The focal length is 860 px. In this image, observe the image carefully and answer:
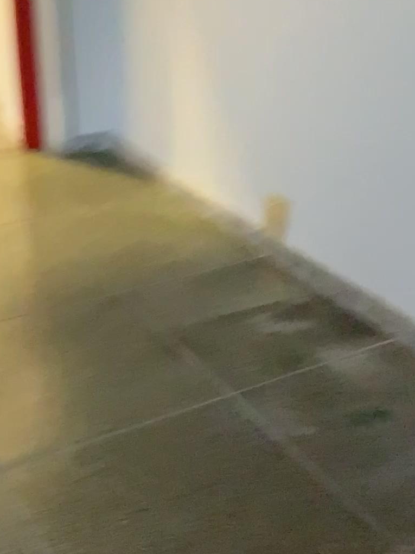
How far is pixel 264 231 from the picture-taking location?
320cm

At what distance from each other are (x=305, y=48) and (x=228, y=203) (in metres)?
0.74

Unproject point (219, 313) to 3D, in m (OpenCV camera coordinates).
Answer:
(0.04, 0.12, 2.81)

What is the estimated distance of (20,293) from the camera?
2874 millimetres

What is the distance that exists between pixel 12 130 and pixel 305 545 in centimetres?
296

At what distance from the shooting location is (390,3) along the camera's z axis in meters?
2.47

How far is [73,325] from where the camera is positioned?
2.70m

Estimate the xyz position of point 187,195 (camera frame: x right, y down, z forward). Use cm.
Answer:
(-8, -33, 361)

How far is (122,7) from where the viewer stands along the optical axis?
12.4ft

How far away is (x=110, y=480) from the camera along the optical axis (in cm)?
203

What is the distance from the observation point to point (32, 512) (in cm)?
192

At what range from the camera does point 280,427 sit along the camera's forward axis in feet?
7.39

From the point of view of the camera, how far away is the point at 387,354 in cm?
261

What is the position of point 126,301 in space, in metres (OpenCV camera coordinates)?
(-0.27, 0.08, 2.85)
